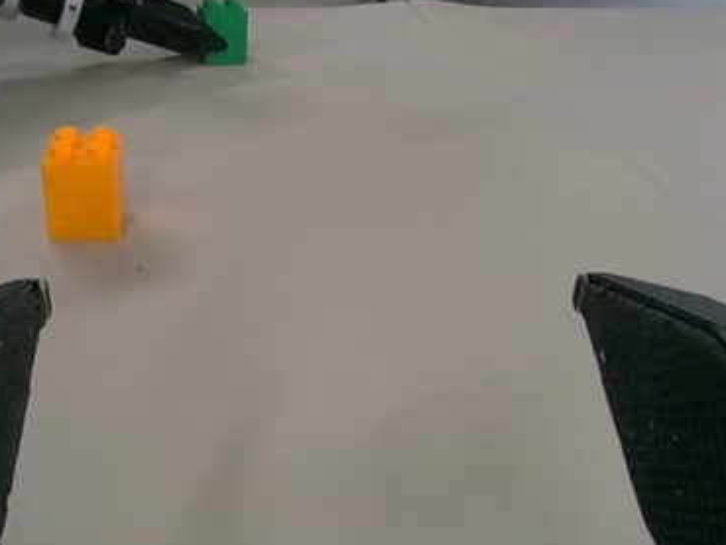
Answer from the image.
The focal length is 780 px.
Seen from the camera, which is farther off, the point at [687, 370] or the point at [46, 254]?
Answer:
point at [46, 254]
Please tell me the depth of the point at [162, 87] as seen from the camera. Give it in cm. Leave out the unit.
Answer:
50.8
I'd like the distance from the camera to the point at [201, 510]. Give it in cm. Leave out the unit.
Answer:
21.5
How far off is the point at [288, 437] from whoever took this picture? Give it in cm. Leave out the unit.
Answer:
24.2
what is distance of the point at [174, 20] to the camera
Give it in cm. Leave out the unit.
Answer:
50.9
